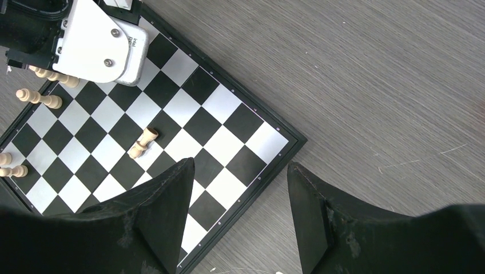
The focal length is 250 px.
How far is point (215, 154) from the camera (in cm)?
29.4
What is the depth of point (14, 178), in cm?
33.5
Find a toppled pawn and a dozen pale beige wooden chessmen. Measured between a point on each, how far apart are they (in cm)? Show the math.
Toppled pawn: at (150, 134), depth ≈ 29.4 cm
Dozen pale beige wooden chessmen: at (27, 95), depth ≈ 28.8 cm
Difference in the image plane ≈ 15.1 cm
Depth difference = 29.4 - 28.8 = 0.6 cm
Total distance = √(difference in the image plane² + depth difference²) = √(15.1² + 0.6²) = 15.1 cm
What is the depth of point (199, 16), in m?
0.332
